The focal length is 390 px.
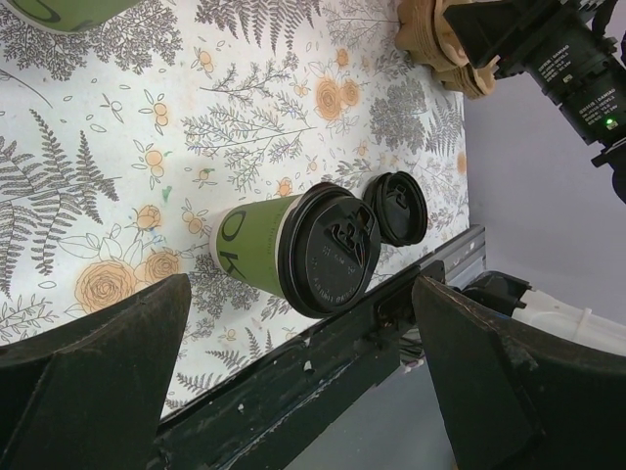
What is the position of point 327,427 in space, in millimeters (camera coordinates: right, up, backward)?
(26, -221, -447)

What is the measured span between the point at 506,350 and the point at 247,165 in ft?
0.956

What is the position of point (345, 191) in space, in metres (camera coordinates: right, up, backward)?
(0.028, 0.032, -0.264)

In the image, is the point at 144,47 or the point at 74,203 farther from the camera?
the point at 144,47

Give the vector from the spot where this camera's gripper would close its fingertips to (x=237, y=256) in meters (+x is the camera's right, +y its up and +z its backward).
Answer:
(-0.049, 0.005, -0.134)

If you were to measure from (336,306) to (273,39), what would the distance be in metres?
0.256

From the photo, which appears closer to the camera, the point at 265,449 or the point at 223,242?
the point at 223,242

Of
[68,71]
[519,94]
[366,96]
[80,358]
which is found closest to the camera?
[80,358]

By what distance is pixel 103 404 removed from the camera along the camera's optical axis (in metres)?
0.087

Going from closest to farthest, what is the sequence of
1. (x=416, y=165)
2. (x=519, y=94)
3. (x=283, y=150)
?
1. (x=283, y=150)
2. (x=416, y=165)
3. (x=519, y=94)

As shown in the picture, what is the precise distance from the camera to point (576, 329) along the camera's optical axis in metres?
0.412

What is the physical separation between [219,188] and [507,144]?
1.926 ft

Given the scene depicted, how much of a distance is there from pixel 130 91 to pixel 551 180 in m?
0.679

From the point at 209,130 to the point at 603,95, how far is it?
34.8 centimetres

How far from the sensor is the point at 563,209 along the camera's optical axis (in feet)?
2.176

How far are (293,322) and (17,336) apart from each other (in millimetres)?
236

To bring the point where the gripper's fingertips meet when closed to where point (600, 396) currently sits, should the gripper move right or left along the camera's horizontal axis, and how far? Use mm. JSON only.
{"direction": "right", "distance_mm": 45}

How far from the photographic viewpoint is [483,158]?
2.379 feet

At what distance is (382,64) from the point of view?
1.595ft

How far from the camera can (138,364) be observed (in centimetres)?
10.4

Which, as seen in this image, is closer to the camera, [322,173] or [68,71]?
[68,71]

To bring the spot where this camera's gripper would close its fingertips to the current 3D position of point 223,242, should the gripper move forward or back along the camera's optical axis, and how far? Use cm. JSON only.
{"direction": "forward", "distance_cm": 14.9}

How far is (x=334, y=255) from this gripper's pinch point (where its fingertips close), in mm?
106

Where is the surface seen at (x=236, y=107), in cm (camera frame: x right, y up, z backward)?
(-6.0, 11.3, -33.1)

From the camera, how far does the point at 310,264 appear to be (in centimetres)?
23.6

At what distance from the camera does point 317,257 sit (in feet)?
0.790

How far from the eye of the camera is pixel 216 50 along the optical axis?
313 millimetres
